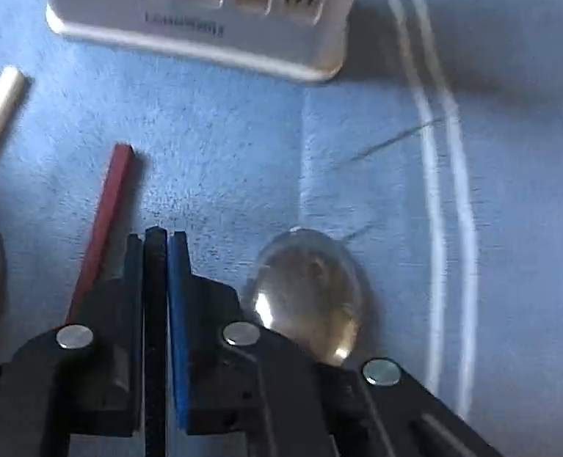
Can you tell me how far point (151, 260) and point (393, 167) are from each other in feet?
0.327

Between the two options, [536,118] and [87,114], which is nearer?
[87,114]

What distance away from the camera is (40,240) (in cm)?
14.7

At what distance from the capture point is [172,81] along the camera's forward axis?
17.3 cm

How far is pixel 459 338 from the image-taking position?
0.511 ft

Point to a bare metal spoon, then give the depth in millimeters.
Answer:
[304, 296], 145 millimeters

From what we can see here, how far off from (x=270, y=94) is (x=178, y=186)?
53 mm

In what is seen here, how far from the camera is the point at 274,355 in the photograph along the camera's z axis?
0.083m

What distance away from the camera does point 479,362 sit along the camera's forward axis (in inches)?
6.05

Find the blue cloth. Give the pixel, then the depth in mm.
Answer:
(495, 172), 178 mm

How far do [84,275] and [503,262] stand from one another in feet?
0.514

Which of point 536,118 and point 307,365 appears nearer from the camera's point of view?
point 307,365

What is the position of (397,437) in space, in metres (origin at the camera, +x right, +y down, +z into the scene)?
(0.020, 0.034, 0.066)

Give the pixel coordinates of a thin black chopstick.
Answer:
[155, 428]

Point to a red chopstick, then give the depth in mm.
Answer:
(110,201), 151 mm

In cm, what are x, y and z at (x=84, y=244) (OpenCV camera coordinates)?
(-6.8, 0.7, 14.9)

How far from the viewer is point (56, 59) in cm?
17.1

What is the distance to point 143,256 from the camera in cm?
12.0

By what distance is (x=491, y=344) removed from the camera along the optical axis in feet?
0.512

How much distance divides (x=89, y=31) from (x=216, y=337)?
0.152 metres

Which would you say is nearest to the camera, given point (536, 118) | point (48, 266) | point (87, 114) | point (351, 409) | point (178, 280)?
point (351, 409)
